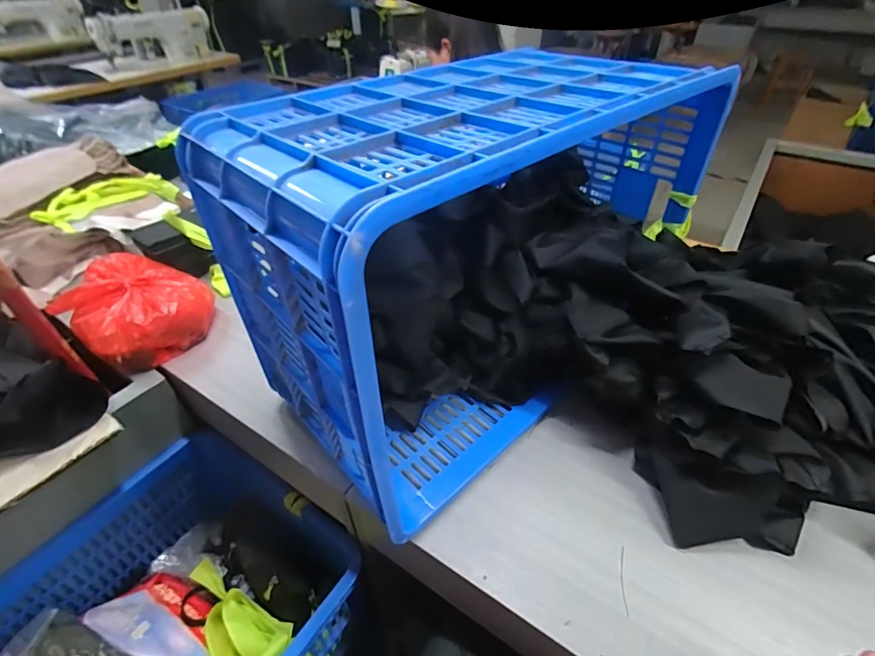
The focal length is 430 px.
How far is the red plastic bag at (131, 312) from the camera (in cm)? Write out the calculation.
Edge pixels: (89, 263), (186, 351)
Actual size ≈ 23.1 cm
Size in pixels = √((186 − 89)² + (351 − 263)²) = 131 px
Depth = focal length × actual size / size in pixels = 430 × 23.1 / 131 = 75.8 cm
